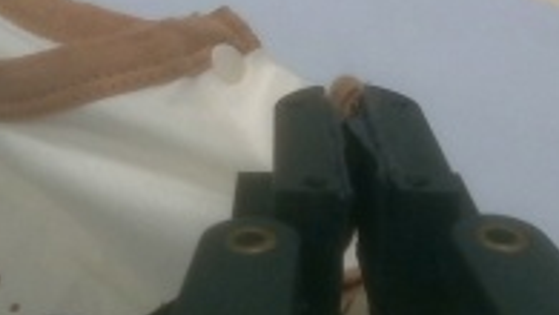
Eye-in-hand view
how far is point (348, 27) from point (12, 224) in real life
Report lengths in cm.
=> Roughly 17.2 cm in a straight line.
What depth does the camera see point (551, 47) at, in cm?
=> The depth is 29.6 cm.
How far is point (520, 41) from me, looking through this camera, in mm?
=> Estimated at 297 mm.
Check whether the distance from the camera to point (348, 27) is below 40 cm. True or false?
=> true
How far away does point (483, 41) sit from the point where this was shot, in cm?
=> 29.4 cm, roughly.
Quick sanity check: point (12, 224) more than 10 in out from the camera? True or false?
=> false
